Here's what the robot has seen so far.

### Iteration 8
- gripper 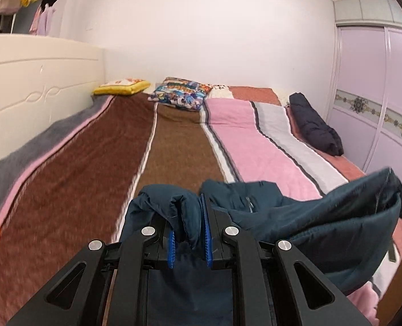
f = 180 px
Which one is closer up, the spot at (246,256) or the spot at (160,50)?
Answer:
The spot at (246,256).
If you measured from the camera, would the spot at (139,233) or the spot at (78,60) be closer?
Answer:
The spot at (139,233).
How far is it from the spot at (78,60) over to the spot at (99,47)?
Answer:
18.7 inches.

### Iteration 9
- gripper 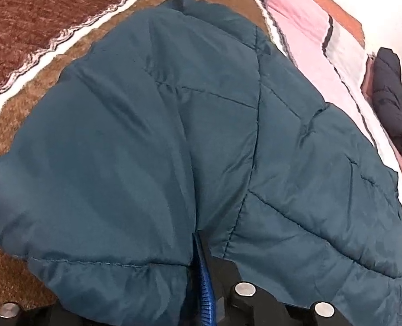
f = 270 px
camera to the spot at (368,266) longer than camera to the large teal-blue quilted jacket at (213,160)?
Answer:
Yep.
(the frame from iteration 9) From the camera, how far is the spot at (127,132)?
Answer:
4.5 inches.

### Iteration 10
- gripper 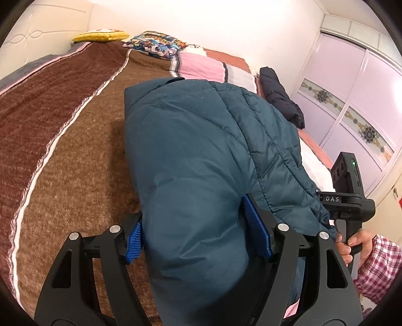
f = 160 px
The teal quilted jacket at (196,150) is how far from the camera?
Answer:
4.4 inches.
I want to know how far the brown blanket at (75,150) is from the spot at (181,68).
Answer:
35.3 inches.
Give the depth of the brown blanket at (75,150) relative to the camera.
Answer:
7.5 inches.
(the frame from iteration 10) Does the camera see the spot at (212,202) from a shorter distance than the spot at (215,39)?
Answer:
Yep.
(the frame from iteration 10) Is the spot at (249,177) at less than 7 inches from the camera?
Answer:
Yep.

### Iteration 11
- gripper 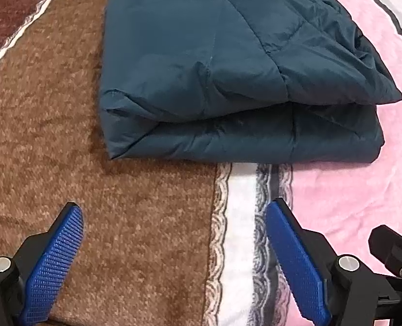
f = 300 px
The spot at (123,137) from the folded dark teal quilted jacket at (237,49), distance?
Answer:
4.2 inches.
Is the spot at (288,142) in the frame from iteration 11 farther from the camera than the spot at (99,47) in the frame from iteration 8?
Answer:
Nope.
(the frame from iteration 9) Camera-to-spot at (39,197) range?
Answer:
2.7 inches.
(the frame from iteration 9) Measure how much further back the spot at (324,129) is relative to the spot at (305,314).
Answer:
6.2 inches.
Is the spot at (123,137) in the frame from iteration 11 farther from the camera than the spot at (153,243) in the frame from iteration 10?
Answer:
Yep.
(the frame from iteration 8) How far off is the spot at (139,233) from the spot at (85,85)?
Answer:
50.2 inches.
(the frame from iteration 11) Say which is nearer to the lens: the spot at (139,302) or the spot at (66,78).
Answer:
The spot at (139,302).
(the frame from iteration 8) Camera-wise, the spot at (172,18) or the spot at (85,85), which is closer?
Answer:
The spot at (85,85).
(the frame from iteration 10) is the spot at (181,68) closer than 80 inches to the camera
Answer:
Yep.
